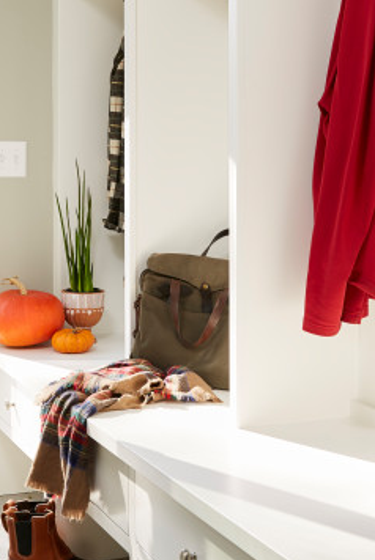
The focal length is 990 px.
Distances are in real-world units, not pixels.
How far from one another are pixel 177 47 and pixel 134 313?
0.79 m

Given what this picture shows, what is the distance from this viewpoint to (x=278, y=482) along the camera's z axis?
1.94 m

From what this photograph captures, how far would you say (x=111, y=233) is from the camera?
3541 millimetres

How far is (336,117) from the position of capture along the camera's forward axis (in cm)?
210

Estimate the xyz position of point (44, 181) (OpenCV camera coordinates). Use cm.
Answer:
(-52, -36, 356)

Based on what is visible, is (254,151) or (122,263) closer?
(254,151)

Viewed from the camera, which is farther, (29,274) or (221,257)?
(29,274)

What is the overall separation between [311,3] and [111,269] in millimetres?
1512

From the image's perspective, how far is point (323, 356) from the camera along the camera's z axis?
7.98 ft

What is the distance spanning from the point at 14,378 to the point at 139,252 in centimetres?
56

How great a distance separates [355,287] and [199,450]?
1.57 ft

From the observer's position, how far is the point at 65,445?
8.07 ft

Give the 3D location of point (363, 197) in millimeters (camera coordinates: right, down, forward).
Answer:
(363, -172, 2066)

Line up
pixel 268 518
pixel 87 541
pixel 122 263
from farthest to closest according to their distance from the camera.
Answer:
pixel 122 263, pixel 87 541, pixel 268 518

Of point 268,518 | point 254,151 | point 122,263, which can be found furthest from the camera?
point 122,263

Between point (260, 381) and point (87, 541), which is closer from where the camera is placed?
point (260, 381)

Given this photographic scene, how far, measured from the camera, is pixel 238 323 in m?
2.31

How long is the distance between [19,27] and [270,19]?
4.82 ft

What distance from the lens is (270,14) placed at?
7.37 feet

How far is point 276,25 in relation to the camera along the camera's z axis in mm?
2256

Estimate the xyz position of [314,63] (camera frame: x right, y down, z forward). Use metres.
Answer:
(0.30, -0.51, 2.30)

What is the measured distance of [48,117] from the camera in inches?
139

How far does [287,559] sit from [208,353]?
1.16m
